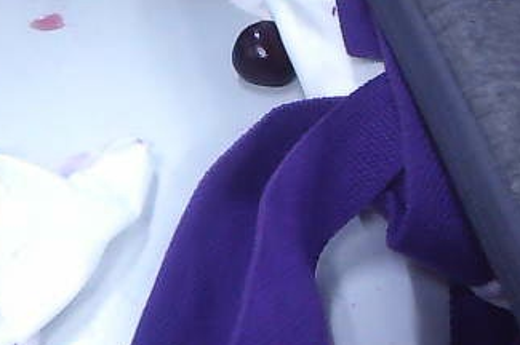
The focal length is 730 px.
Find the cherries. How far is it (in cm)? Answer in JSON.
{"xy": [263, 53], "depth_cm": 32.8}
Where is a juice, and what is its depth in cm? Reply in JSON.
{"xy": [47, 23], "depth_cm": 39.7}
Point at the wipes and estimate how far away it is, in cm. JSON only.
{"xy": [13, 241], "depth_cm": 27.8}
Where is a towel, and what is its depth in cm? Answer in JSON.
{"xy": [263, 283], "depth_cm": 19.5}
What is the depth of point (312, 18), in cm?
30.8
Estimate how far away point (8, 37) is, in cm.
38.8
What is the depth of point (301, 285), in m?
0.206
